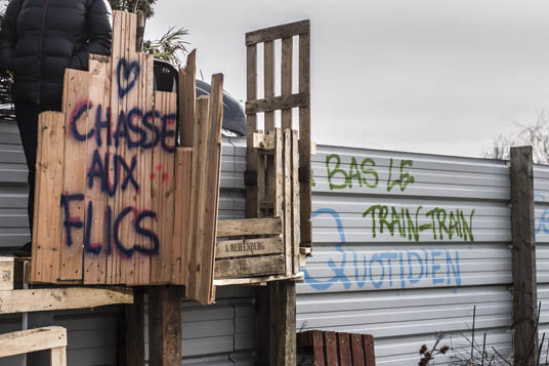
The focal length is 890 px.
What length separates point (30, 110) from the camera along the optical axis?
210 inches

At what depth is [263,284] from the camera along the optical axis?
654 centimetres

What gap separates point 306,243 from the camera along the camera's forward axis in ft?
21.7

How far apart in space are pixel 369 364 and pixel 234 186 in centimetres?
175

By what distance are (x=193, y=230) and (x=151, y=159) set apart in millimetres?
504

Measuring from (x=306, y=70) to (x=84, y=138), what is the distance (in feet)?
6.65

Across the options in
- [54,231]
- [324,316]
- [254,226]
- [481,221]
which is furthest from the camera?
[481,221]

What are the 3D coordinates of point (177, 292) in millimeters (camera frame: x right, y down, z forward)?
(-629, 712, 5765)

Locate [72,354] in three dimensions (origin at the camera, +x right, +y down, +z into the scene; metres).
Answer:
(-1.34, 1.14, 5.86)

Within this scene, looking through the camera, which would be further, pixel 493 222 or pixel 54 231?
pixel 493 222

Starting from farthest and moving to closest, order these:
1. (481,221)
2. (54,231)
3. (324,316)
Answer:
(481,221) > (324,316) > (54,231)

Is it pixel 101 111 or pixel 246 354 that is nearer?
pixel 101 111

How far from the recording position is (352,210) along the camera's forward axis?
762 centimetres

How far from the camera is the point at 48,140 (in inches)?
197

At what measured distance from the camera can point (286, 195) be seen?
630 cm

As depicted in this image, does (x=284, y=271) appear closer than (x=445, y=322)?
Yes

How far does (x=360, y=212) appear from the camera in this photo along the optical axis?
303 inches

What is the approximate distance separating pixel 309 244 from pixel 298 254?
0.93 feet

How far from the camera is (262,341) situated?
6.76 meters

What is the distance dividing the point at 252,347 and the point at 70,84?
273 cm

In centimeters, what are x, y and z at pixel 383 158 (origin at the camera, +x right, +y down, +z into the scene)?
(96, -22, 792)

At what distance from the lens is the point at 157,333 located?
18.9 feet

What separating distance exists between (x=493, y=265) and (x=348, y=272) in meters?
2.03
